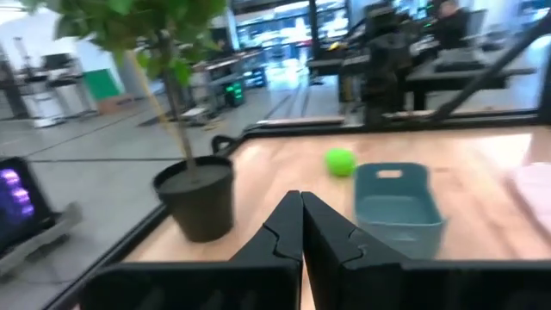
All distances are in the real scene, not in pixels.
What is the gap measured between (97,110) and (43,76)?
3.314 feet

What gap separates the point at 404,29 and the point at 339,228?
56.9 cm

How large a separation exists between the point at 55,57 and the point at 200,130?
3.43 metres

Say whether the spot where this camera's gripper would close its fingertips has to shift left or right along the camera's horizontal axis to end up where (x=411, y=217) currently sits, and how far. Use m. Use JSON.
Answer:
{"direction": "right", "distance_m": 0.179}

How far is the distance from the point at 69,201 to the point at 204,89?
287.1cm

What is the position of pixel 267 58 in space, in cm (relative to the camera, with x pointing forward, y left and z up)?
(505.9, 18.9, 181.0)

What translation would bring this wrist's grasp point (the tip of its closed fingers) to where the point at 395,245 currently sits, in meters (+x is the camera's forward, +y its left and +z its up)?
(0.189, -0.117, -0.076)

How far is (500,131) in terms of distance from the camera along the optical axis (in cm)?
61.9

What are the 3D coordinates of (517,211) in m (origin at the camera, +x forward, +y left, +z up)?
(0.374, -0.326, -0.073)

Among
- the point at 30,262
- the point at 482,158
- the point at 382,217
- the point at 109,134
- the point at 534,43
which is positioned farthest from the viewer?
the point at 109,134

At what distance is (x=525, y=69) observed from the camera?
32.48 inches

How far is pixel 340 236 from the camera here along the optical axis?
7.0 centimetres

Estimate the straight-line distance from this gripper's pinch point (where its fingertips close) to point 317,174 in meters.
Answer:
0.46

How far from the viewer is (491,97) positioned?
790 mm

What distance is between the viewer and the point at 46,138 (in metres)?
4.81

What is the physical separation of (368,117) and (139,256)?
0.59 meters

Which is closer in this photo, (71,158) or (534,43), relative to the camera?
(534,43)

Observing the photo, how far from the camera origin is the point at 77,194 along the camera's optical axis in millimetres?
2662

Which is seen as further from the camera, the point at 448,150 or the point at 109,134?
the point at 109,134

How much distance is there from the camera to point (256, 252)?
6.2 centimetres

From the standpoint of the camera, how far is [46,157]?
13.079ft

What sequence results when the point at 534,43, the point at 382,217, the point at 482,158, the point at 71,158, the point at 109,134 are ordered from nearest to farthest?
the point at 382,217 → the point at 482,158 → the point at 534,43 → the point at 71,158 → the point at 109,134

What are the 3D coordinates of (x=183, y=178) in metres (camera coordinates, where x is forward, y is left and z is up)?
(0.429, 0.145, -0.032)

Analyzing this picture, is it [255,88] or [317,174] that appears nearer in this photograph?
[317,174]

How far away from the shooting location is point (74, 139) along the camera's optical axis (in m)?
4.73

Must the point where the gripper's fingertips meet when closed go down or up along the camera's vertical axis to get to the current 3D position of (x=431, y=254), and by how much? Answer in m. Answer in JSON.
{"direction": "down", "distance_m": 0.090}

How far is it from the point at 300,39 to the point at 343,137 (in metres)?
4.66
